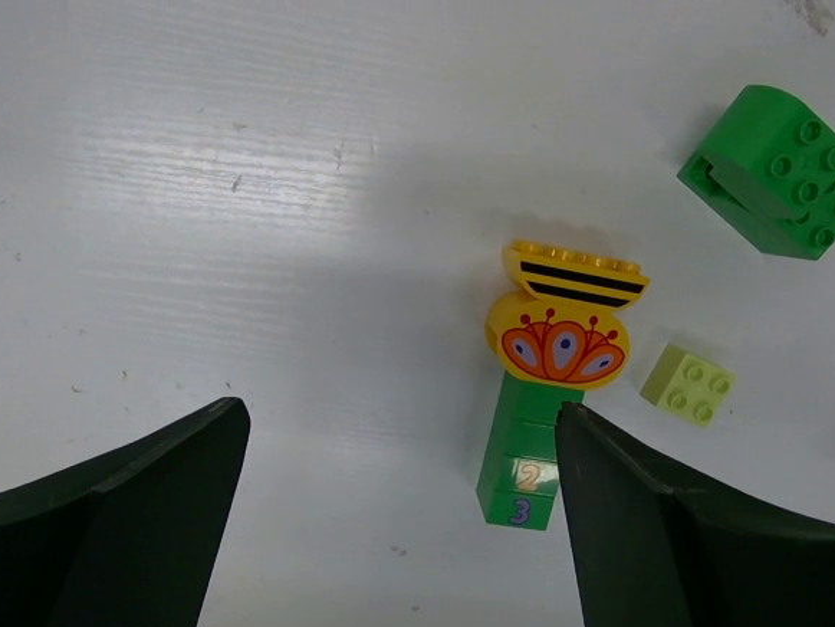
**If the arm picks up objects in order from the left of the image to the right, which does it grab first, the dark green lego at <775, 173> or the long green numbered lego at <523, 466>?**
The long green numbered lego.

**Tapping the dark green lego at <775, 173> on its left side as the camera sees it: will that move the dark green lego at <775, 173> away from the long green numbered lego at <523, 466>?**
Yes.

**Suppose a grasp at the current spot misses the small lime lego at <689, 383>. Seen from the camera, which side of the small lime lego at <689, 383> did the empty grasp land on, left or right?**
Left.

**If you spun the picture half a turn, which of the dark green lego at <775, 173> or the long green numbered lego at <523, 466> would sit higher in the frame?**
The long green numbered lego.

